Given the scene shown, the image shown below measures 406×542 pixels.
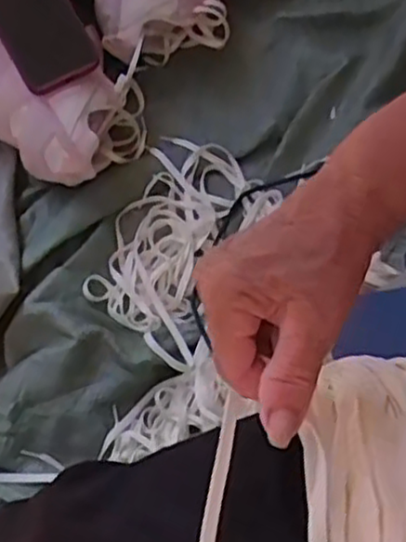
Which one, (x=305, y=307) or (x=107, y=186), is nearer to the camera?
(x=305, y=307)

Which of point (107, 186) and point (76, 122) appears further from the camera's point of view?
point (107, 186)

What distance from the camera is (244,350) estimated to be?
0.321 meters

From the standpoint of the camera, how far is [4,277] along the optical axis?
2.374ft

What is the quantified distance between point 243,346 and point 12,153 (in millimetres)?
551

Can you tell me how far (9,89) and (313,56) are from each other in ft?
1.126

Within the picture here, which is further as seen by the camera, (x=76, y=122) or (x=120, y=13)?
(x=120, y=13)

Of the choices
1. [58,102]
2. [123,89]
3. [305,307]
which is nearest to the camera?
[305,307]

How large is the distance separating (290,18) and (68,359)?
0.515m

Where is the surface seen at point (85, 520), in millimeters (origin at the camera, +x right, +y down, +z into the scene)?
(-62, 133, 373)

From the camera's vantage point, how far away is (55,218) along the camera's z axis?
0.789m

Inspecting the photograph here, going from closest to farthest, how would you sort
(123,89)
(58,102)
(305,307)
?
(305,307), (58,102), (123,89)

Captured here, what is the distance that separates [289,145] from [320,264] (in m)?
0.547

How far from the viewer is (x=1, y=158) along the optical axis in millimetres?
793

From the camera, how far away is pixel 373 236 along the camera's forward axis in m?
0.307

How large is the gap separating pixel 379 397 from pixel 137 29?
0.581 m

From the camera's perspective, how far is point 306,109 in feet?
2.723

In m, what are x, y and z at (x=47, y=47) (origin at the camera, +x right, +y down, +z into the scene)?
(-0.161, -0.231, 0.735)

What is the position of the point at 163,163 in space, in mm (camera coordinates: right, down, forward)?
(-45, -124, 819)

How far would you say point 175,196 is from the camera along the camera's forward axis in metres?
0.817

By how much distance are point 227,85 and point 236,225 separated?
22.7 cm

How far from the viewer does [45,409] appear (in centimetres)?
69.7

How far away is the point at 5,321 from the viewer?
0.724 meters
